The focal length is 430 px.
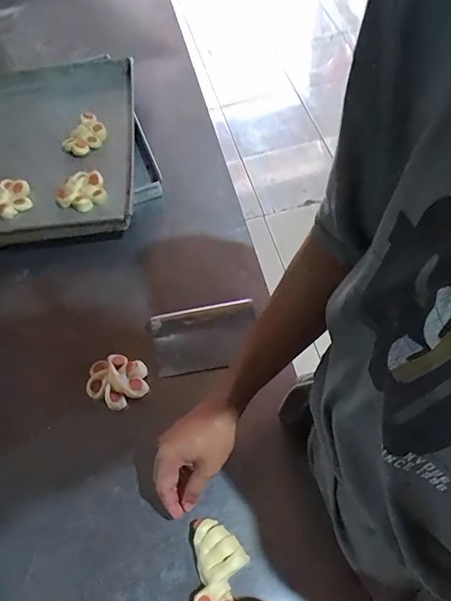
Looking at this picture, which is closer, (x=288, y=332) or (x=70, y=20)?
(x=288, y=332)

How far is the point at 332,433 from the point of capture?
354 mm

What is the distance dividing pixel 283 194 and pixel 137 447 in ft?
5.612

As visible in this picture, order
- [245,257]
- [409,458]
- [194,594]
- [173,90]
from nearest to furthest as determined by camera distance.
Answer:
[409,458] → [194,594] → [245,257] → [173,90]

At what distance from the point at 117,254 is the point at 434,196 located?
0.574m

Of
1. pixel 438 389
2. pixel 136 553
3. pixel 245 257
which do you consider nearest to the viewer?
pixel 438 389

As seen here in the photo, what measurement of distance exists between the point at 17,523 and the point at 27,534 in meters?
0.019

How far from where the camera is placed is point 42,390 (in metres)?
0.683

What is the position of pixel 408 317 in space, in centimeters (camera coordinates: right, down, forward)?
(11.9, 1.4, 27.9)

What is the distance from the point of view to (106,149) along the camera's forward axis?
0.855 meters

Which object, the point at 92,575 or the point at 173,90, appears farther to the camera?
the point at 173,90

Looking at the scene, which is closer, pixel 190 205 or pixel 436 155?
pixel 436 155

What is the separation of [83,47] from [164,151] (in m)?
0.378

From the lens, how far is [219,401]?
0.452 meters

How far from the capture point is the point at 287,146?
2.298m

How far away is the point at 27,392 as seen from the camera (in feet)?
2.214

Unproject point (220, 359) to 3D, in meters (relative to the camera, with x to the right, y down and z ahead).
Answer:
(-0.006, 0.089, 0.598)

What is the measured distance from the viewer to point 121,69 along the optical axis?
981mm

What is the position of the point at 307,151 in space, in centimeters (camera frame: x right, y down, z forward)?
(41.0, -69.1, 231.6)

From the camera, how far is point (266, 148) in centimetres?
226.5

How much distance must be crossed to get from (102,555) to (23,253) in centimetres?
50.6

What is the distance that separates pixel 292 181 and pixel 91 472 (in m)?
1.831

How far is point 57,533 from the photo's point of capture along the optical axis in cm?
47.8
